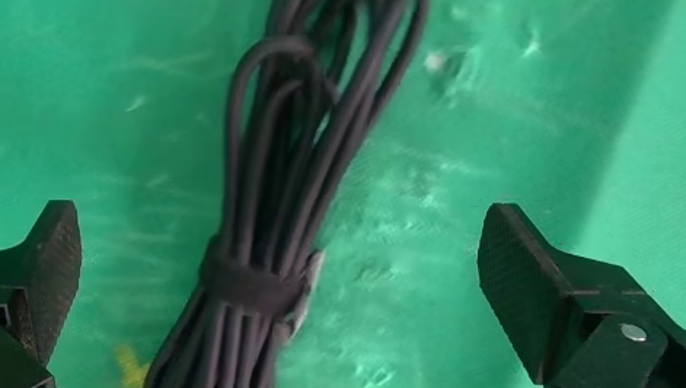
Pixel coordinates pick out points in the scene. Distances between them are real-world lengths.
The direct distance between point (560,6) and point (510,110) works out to two centimetres.
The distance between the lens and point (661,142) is fourteen centimetres.
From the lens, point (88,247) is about thirteen centimetres away.
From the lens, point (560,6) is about thirteen centimetres away.
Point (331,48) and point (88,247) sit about seven centimetres from each other.
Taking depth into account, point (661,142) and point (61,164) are twelve centimetres apart.
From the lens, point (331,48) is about thirteen centimetres away.
